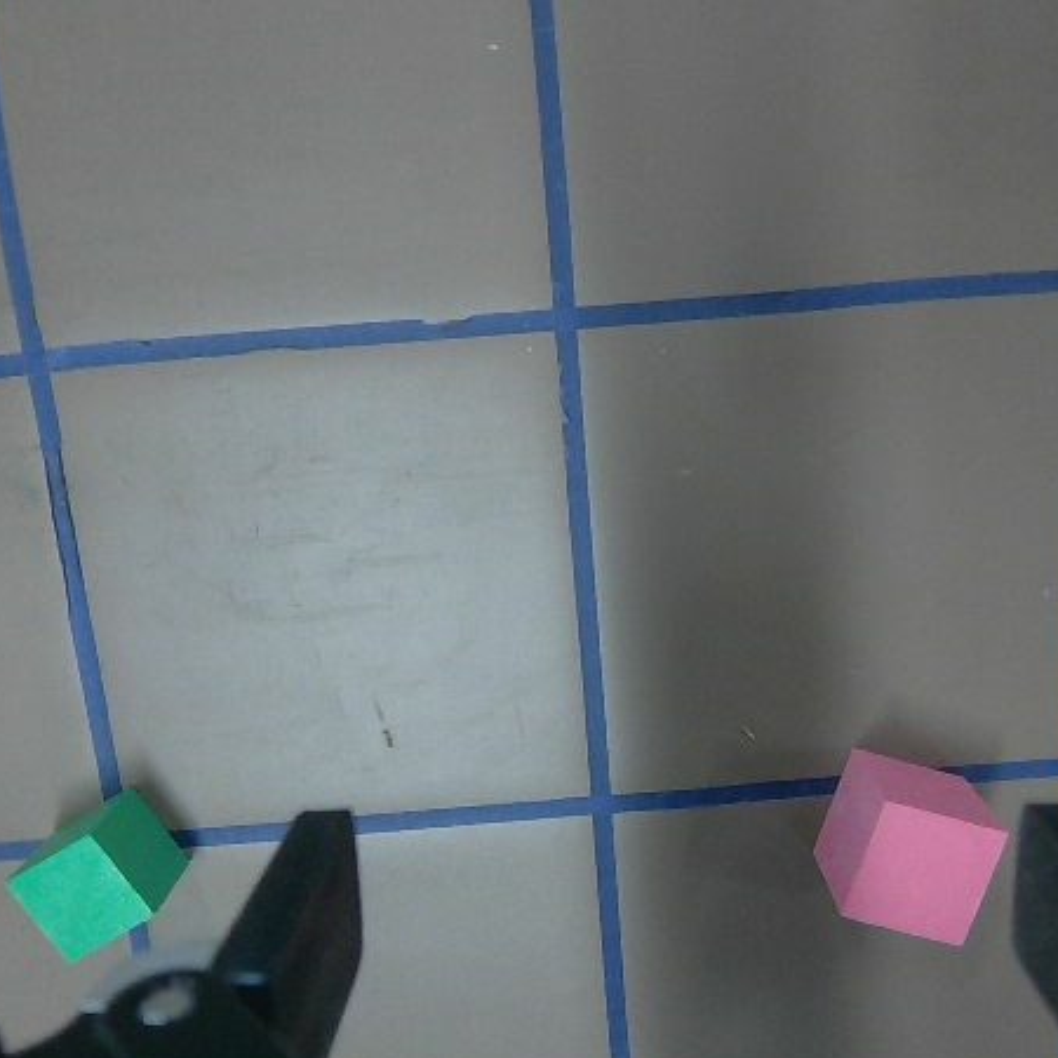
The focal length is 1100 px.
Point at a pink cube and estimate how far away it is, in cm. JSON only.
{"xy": [908, 847], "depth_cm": 48.8}
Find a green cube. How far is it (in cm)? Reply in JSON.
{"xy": [109, 868], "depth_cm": 49.4}
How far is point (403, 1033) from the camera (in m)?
0.571
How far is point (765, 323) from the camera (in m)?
0.495
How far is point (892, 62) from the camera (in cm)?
47.2
